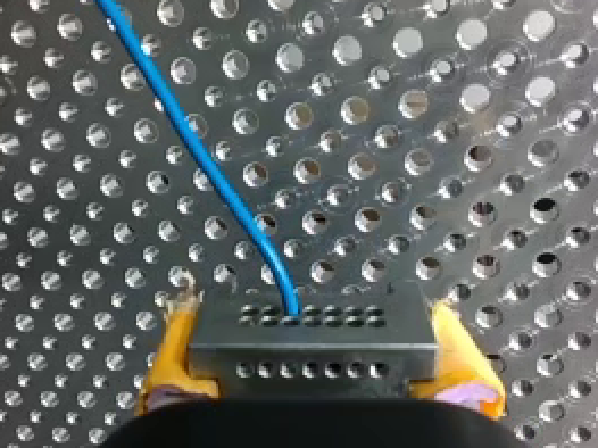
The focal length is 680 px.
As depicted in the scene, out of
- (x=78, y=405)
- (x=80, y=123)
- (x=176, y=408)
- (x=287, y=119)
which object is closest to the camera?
(x=176, y=408)

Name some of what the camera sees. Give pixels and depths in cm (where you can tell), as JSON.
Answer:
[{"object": "grey connector", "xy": [312, 337], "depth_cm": 11.2}, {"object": "blue cable", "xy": [201, 155]}, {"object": "perforated table", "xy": [553, 171], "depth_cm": 22.6}]

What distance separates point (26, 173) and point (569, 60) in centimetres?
20.6

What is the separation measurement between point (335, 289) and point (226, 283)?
0.147 ft

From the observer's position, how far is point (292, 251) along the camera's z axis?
0.26m

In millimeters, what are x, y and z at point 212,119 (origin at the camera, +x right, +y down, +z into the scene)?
(-31, -38, 249)

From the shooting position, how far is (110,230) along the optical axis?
0.911 ft

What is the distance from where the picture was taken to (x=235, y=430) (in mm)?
82

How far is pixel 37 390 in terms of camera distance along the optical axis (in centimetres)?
31.9

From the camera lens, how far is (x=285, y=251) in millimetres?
262

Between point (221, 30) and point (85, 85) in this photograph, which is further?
point (85, 85)

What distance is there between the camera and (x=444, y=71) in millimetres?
224

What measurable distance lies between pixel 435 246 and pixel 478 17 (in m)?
0.08

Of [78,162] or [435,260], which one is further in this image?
[78,162]

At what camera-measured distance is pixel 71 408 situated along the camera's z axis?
1.044ft

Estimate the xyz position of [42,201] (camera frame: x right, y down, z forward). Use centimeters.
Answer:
(-10.5, -0.9, 28.1)

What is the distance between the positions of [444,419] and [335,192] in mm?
168

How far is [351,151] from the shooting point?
0.791ft
